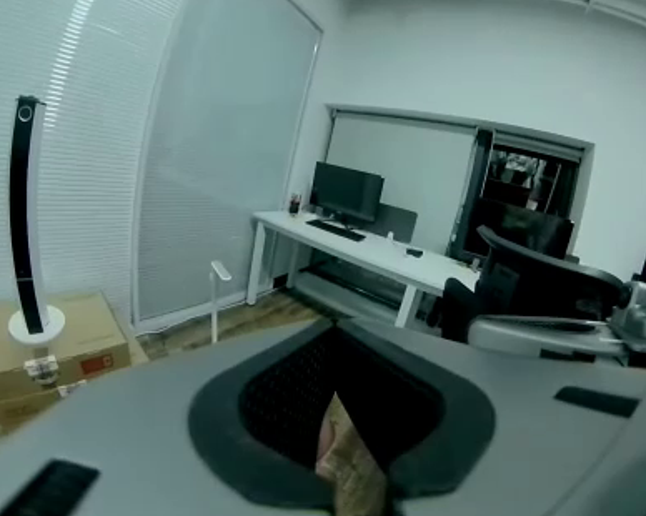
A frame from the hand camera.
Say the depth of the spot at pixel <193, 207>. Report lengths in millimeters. About 1449 millimeters
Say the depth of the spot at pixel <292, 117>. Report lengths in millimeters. About 1798 millimeters
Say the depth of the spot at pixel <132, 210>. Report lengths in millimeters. About 1136 millimeters
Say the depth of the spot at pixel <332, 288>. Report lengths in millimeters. About 2571 millimeters
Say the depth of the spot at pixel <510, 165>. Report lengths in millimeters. About 1577 millimeters
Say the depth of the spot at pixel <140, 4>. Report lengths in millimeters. About 632 millimeters
